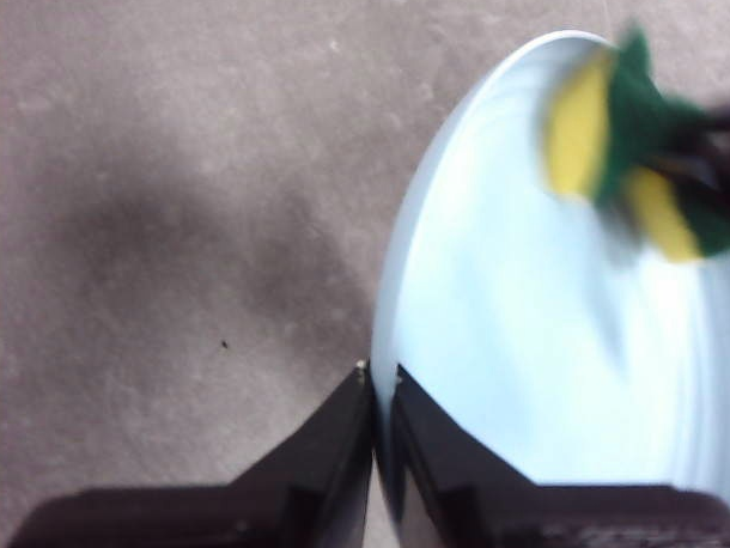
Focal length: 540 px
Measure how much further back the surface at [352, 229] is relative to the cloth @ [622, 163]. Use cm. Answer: Approximately 14.1 cm.
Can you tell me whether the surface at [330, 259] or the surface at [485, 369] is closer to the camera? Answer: Going with the surface at [485, 369].
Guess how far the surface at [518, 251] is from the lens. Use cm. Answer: Depth: 17.5 cm.
